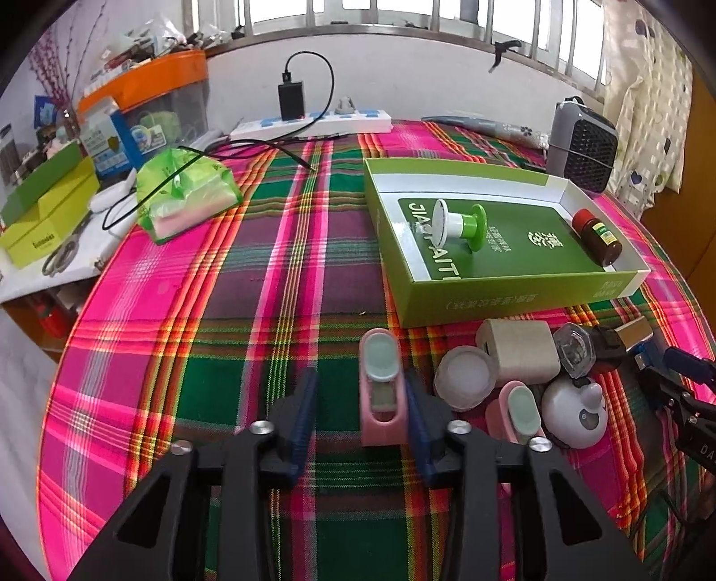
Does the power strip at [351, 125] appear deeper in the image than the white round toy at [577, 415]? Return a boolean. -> true
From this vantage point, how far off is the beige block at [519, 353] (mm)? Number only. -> 112
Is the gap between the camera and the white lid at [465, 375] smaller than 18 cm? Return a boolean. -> true
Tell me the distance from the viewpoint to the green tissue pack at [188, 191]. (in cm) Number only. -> 18.1
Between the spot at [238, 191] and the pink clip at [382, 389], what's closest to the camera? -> pink clip at [382, 389]
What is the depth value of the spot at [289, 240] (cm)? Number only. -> 19.4
